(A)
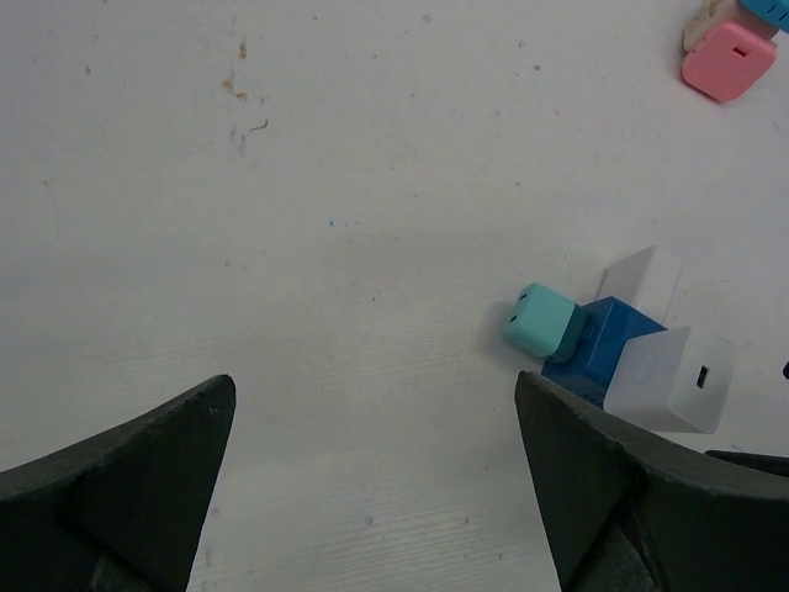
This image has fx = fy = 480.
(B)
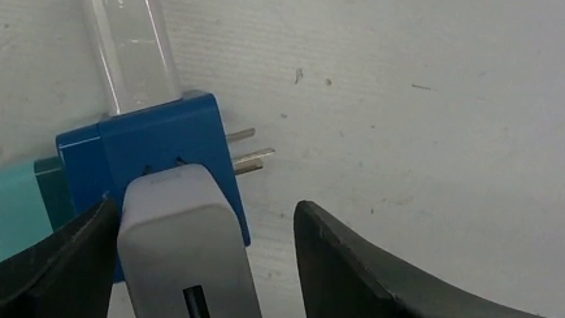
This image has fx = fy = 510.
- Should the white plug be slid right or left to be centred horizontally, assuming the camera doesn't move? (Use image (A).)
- left
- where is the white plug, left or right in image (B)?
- left
